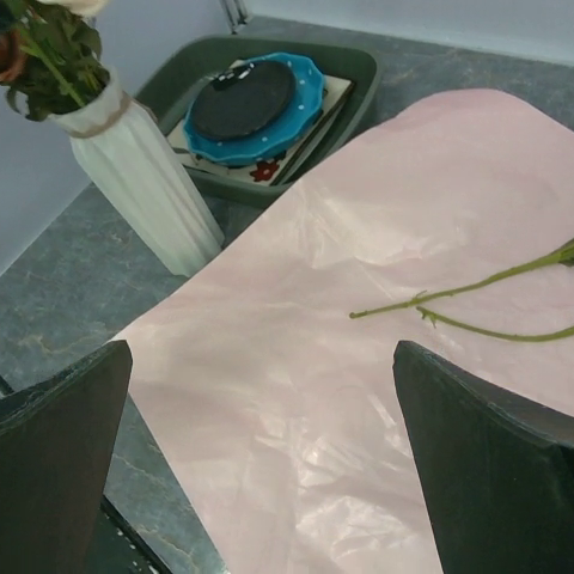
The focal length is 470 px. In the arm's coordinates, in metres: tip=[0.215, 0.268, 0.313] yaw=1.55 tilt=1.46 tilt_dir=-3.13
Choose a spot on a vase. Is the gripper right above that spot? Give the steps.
Vase: at (121, 150)
Spot straight below the gripper: (371, 502)
Offset right in the picture ≈ -0.159 m
Offset up in the picture ≈ 0.263 m
Picture right, in the arm's axes = (cos(yaw), sin(yaw)) = (cos(1.55), sin(1.55)) = (0.021, 1.000)
Picture up, in the arm's axes = (-sin(yaw), cos(yaw)) = (-1.000, 0.021)
Move = offset right × picture right + offset up × picture up = -0.159 × (0.021, 1.000) + 0.263 × (-1.000, 0.021) = (-0.266, -0.153) m
New position = tip + move = (0.215, 0.268) + (-0.266, -0.153) = (-0.051, 0.115) m
Distance to move = √((-0.266)² + (-0.153)²) = 0.307 m
Lined up (within 0.02 m)? 0.307 ≥ 0.02, so no
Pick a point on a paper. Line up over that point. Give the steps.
Paper: at (262, 391)
Spot straight below the gripper: (371, 502)
Offset right in the picture ≈ -0.092 m
Offset up in the picture ≈ 0.105 m
Picture right, in the arm's axes = (cos(yaw), sin(yaw)) = (cos(1.55), sin(1.55)) = (0.021, 1.000)
Picture up, in the arm's axes = (-sin(yaw), cos(yaw)) = (-1.000, 0.021)
Move = offset right × picture right + offset up × picture up = -0.092 × (0.021, 1.000) + 0.105 × (-1.000, 0.021) = (-0.107, -0.090) m
New position = tip + move = (0.215, 0.268) + (-0.107, -0.090) = (0.108, 0.178) m
Distance to move = √((-0.107)² + (-0.090)²) = 0.140 m
Lined up to begin with (within 0.02 m)? 0.140 ≥ 0.02, so no
